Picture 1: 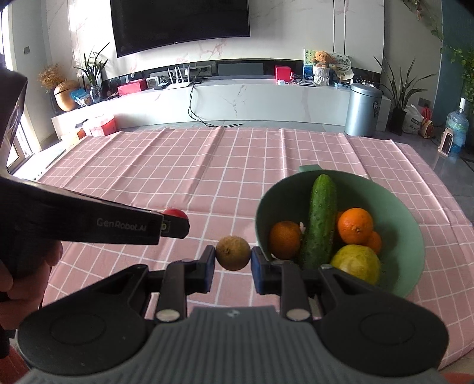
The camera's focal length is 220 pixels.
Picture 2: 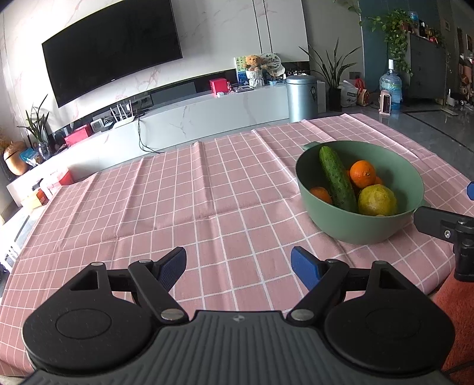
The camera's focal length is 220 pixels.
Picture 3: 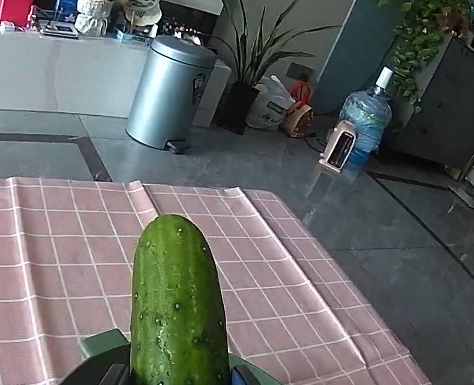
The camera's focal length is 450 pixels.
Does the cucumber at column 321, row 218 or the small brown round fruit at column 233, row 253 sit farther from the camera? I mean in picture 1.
The more distant is the cucumber.
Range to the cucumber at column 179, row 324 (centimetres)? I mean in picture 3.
It's 14.1 centimetres away.
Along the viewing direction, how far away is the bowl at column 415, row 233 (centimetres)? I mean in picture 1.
About 18.9 centimetres.
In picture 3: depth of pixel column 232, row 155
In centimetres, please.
192.2 centimetres, roughly.
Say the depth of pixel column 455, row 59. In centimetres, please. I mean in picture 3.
Close to 255.5 centimetres.
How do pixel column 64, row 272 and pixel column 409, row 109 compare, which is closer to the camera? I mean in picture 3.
That's pixel column 64, row 272.
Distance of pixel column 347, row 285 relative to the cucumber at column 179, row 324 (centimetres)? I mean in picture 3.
Straight line: 50.0 centimetres.
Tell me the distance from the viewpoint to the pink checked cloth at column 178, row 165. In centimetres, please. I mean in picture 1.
Somewhere near 46.2 centimetres.
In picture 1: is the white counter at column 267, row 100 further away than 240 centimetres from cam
nope
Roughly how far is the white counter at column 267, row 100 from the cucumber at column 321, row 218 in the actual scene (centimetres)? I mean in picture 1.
Roughly 156.0 centimetres in a straight line.
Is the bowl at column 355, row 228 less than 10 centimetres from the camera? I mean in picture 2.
nope
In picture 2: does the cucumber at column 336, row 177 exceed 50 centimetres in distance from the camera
nope
